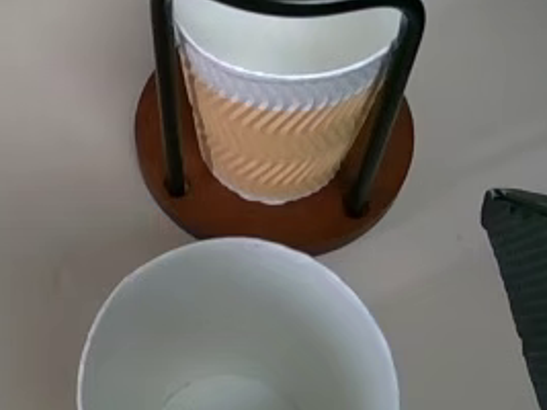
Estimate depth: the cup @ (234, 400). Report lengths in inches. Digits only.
10.4
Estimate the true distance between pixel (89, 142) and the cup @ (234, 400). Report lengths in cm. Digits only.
11.3
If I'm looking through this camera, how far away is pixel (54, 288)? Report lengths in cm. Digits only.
28.1
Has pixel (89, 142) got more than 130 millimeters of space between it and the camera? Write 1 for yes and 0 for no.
1
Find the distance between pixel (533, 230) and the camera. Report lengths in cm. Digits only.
10.0
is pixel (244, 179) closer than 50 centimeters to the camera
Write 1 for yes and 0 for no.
1
